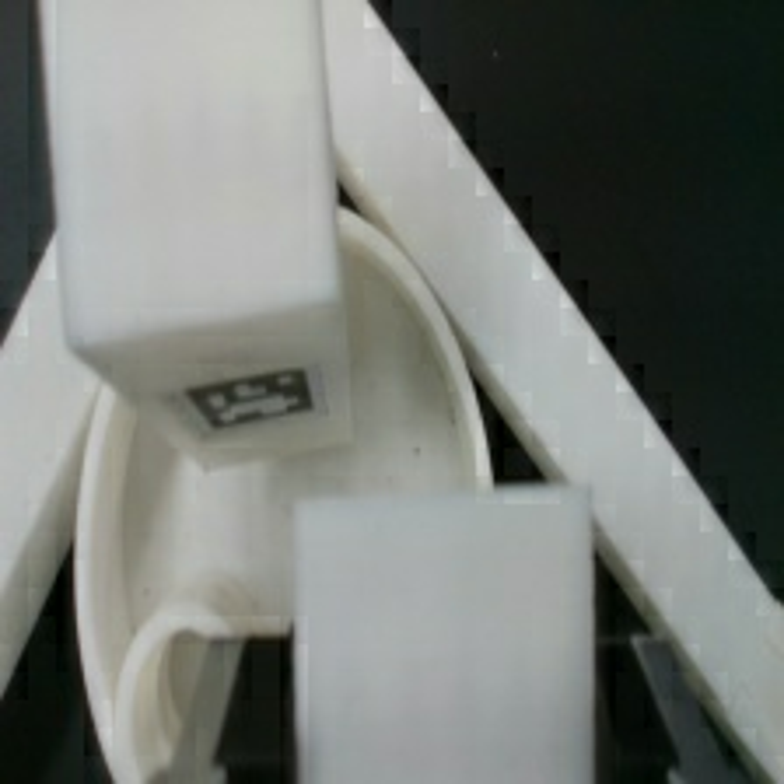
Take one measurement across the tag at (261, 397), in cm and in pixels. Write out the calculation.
Physical span: about 2.1 cm
Endpoints: (195, 409), (316, 389)
Span in pixels = sqrt((316 - 195)^2 + (409 - 389)^2) = 123 px
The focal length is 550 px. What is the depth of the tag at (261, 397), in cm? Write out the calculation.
Distance = focal length * physical span / span in pixels = 550 * 2.1 / 123 = 9.4 cm
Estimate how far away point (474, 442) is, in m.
0.140
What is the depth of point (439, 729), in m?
0.073
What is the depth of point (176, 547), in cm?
15.2
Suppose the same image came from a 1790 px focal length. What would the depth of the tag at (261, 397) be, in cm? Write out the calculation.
Distance = focal length * physical span / span in pixels = 1790 * 2.1 / 123 = 30.6 cm
